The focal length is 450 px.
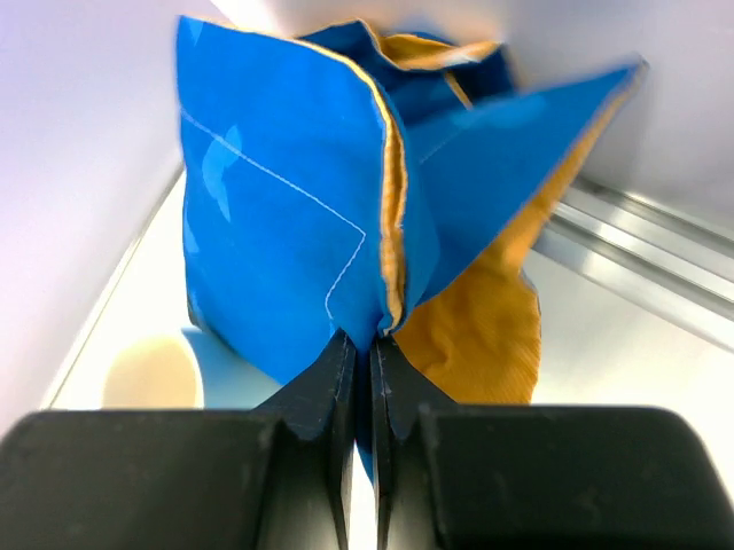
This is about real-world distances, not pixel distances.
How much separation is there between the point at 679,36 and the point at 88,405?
498 millimetres

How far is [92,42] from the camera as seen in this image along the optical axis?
1.110 feet

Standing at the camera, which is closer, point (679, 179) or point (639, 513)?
point (639, 513)

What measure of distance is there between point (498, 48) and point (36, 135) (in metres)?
0.34

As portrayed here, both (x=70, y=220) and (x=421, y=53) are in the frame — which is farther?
(x=70, y=220)

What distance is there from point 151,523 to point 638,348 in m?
0.28

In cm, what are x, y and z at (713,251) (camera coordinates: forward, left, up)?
(26.8, -21.0, 1.3)

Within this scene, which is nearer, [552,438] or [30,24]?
[552,438]

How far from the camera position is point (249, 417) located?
0.04m

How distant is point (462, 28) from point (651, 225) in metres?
0.17

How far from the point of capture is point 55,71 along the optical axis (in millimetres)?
329

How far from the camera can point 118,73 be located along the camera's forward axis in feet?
1.19

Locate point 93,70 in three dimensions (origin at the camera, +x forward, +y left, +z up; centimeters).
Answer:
(34.8, 21.0, 15.8)

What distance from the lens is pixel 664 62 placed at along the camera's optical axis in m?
0.17

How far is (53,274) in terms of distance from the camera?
1.327 feet

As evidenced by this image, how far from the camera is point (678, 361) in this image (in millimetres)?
241

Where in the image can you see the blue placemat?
(287, 206)

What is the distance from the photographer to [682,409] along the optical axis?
23.7cm

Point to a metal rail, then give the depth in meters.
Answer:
(642, 246), 0.278 meters
